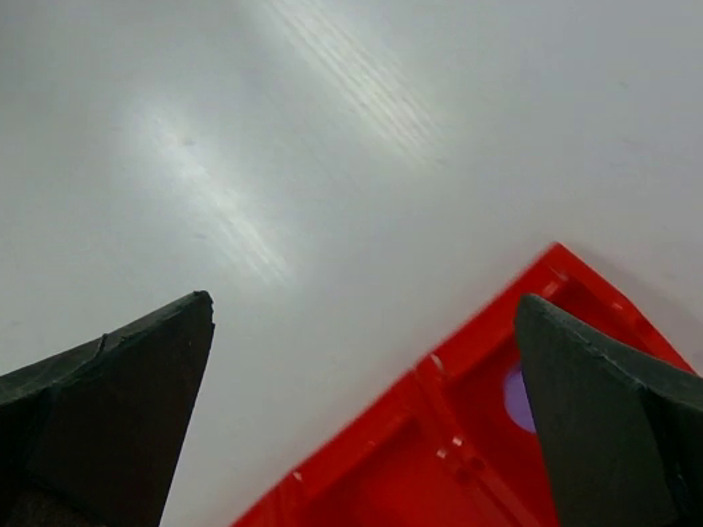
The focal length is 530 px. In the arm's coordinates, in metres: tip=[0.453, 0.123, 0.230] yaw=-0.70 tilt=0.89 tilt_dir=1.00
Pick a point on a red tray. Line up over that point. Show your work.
Red tray: pixel (433, 477)
Going straight down, the gripper lands at: (429, 268)
Error right in the image ~ 0.003 m
Error up in the image ~ -0.143 m
Image right, in the arm's axes = (cos(yaw), sin(yaw)) = (cos(-0.70), sin(-0.70)) = (0.765, -0.644)
Image up, in the arm's axes = (-sin(yaw), cos(yaw)) = (0.644, 0.765)
Move = error right * image right + error up * image up = 0.003 * (0.765, -0.644) + (-0.143) * (0.644, 0.765) = (-0.090, -0.111) m
Goal = tip + move = (0.453, 0.123) + (-0.090, -0.111) = (0.363, 0.012) m
Length of the move = sqrt((-0.090)**2 + (-0.111)**2) = 0.143 m
Lined up to begin with (within 0.02 m)? 0.143 >= 0.02, so no
